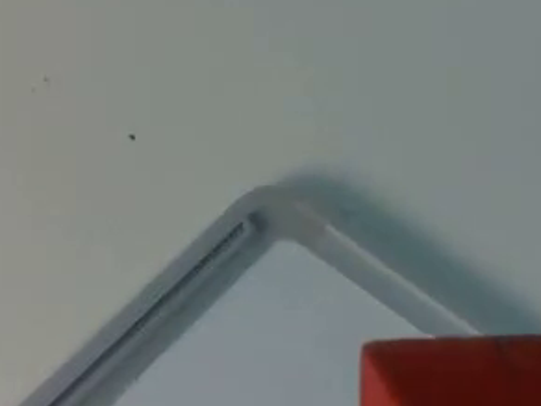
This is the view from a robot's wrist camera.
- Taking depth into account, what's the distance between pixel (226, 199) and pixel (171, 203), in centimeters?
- It comes to 1.7 centimeters.
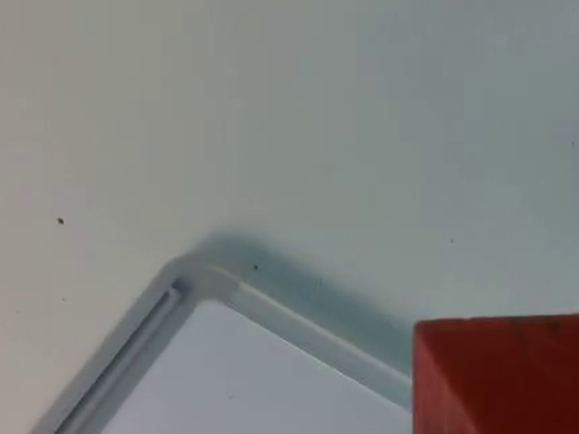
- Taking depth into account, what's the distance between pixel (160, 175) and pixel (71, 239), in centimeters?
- It comes to 4.4 centimeters.
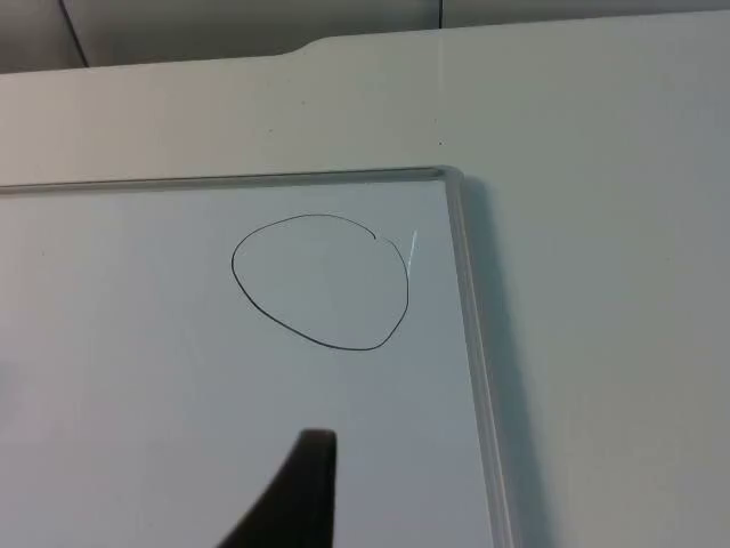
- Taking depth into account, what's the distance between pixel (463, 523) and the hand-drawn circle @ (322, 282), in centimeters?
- It comes to 19.9 centimeters.
